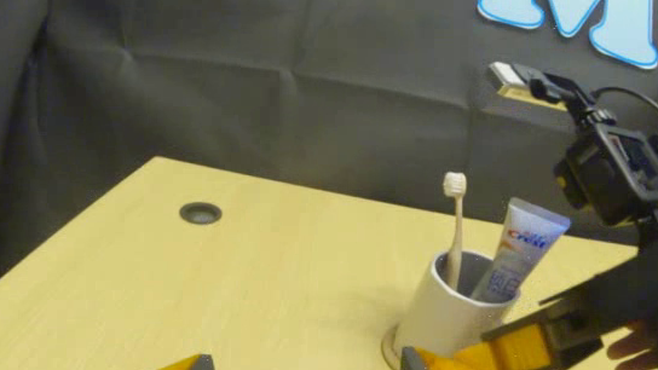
Input: the depth at the wooden desk near [202, 307] (inches)?
Output: about 14.6 inches
Input: So how far away from us is the round coaster near [388, 347] in this picture (inches)?
Output: about 14.4 inches
Input: Verify: the point at [403, 226] has smaller depth from the camera than the white cup near [440, 322]. Yes or no?
Output: no
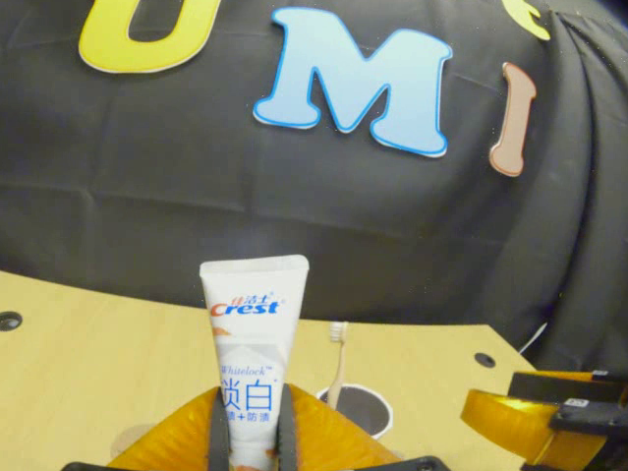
Input: the depth at the white cup near [358, 407] (inches)?
Output: about 10.7 inches
Input: So how far away from us is the white toothpaste tube near [253, 334] in this picture (inches)?
Output: about 3.9 inches
Input: Verify: the point at [441, 260] has smaller depth from the camera than the point at [457, 415]. Yes or no?
Output: no
